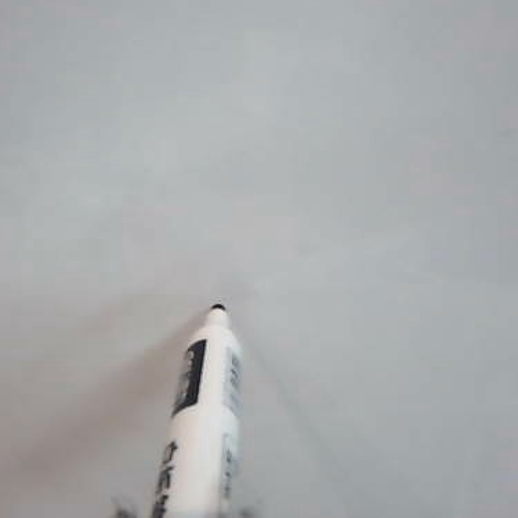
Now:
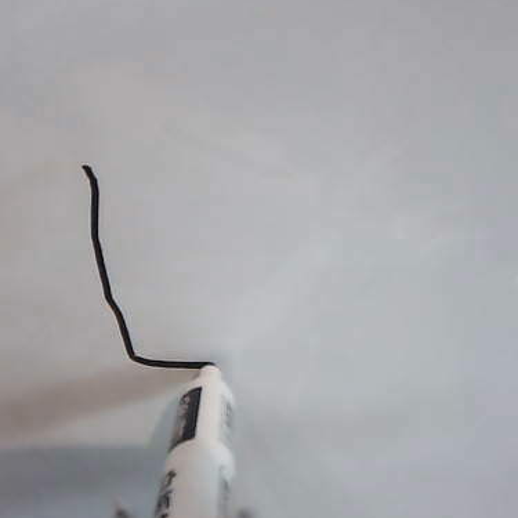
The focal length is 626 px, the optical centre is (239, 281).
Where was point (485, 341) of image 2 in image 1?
out of view
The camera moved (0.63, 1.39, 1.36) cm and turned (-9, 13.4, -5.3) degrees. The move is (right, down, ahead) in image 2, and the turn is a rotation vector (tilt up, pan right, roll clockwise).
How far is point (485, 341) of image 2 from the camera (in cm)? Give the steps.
Same point in image 1: out of view, so can't triangulate
Depth by eye ≈ 16.2 cm
